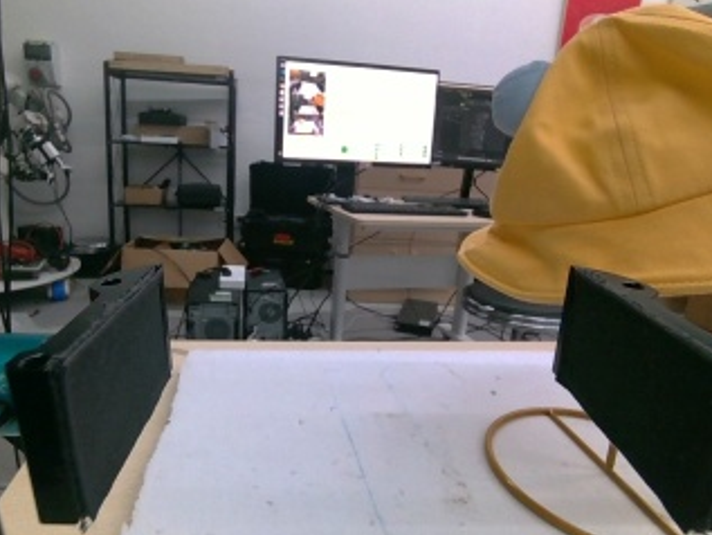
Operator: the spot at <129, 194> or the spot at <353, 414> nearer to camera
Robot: The spot at <353, 414>
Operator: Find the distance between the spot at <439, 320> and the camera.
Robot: 253 cm
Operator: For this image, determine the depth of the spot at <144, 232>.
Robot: 303 cm
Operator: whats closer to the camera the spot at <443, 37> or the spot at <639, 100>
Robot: The spot at <639, 100>
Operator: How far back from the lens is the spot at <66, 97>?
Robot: 278 cm
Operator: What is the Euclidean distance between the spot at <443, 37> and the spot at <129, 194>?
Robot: 214 cm
